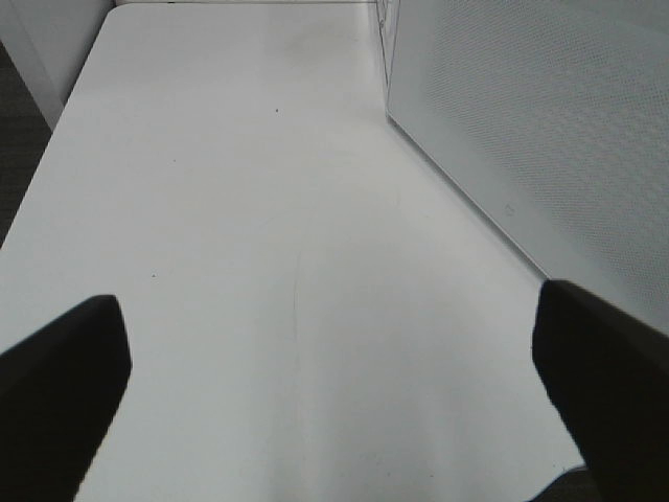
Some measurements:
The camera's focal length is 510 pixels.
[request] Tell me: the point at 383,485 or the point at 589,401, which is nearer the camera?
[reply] point at 589,401
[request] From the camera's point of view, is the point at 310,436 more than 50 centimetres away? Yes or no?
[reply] no
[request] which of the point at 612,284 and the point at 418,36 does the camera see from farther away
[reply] point at 418,36
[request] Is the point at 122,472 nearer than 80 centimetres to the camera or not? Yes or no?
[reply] yes
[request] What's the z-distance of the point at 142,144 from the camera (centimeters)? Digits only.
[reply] 53
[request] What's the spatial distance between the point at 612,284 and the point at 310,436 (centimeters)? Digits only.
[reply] 23
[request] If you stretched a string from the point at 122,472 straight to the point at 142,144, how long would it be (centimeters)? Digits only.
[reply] 32
